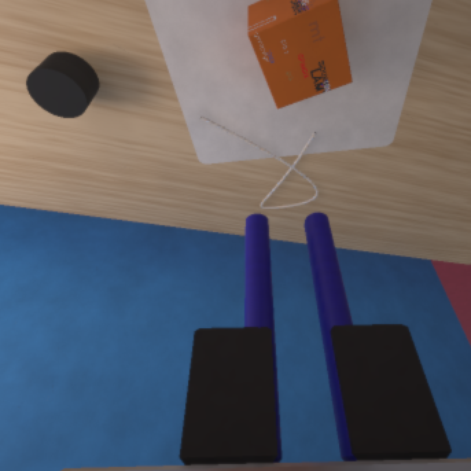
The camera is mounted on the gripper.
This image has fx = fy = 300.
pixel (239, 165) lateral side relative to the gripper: left
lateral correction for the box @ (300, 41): right
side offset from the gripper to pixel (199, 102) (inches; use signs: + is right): -3.1
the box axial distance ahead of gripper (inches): 8.4
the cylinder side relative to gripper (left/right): left
